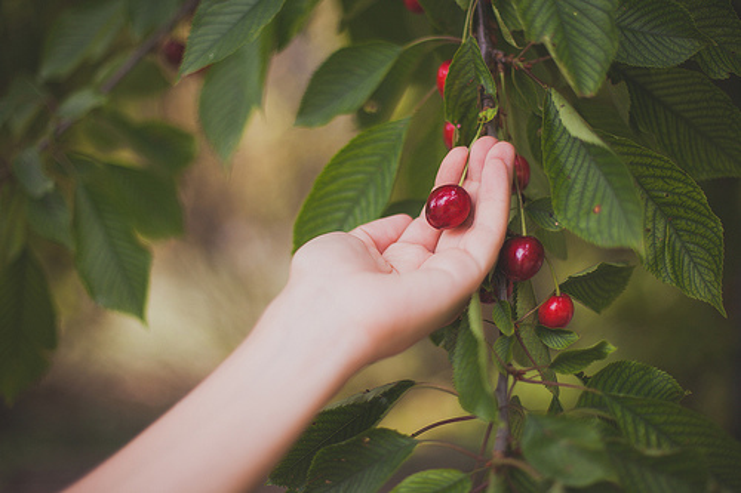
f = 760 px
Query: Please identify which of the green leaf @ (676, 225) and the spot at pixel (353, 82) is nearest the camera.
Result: The green leaf @ (676, 225)
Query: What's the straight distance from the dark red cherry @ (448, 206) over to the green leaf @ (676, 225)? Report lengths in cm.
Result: 10.3cm
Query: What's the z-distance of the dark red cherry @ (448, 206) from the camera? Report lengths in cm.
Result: 34.7cm
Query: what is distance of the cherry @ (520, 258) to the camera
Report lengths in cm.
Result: 34.4cm
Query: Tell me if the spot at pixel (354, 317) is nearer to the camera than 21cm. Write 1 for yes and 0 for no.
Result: 0
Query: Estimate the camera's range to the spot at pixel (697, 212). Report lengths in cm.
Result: 33.6cm
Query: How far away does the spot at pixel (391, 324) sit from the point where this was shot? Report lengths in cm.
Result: 32.3cm
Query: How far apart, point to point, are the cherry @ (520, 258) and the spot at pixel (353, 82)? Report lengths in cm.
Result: 15.3cm
